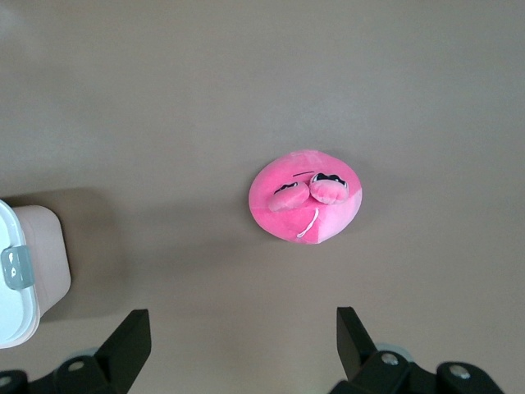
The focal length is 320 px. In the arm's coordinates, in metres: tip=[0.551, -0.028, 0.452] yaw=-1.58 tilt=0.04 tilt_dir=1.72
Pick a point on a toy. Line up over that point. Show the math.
Toy: pixel (305, 196)
Where the gripper would land: (263, 209)
Offset right in the image ≈ 0.060 m
Offset up in the image ≈ 0.028 m
Image right, in the arm's axes = (cos(yaw), sin(yaw)) = (cos(-1.58), sin(-1.58)) = (-0.009, -1.000)
Image up, in the arm's axes = (-sin(yaw), cos(yaw)) = (1.000, -0.009)
Move = offset right × image right + offset up × image up = 0.060 × (-0.009, -1.000) + 0.028 × (1.000, -0.009) = (0.027, -0.060) m
New position = tip + move = (0.551, -0.028) + (0.027, -0.060) = (0.578, -0.088) m
Distance to move = √(0.027² + (-0.060)²) = 0.066 m
Lined up before moving (within 0.02 m)? 0.066 ≥ 0.02, so no
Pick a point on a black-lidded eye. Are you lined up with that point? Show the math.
Black-lidded eye: pixel (320, 176)
Where the gripper would land: (263, 209)
Offset right in the image ≈ 0.082 m
Offset up in the image ≈ 0.054 m
Image right, in the arm's axes = (cos(yaw), sin(yaw)) = (cos(-1.58), sin(-1.58)) = (-0.009, -1.000)
Image up, in the arm's axes = (-sin(yaw), cos(yaw)) = (1.000, -0.009)
Move = offset right × image right + offset up × image up = 0.082 × (-0.009, -1.000) + 0.054 × (1.000, -0.009) = (0.053, -0.082) m
New position = tip + move = (0.551, -0.028) + (0.053, -0.082) = (0.604, -0.110) m
Distance to move = √(0.053² + (-0.082)²) = 0.098 m
Lined up (within 0.02 m)? 0.098 ≥ 0.02, so no
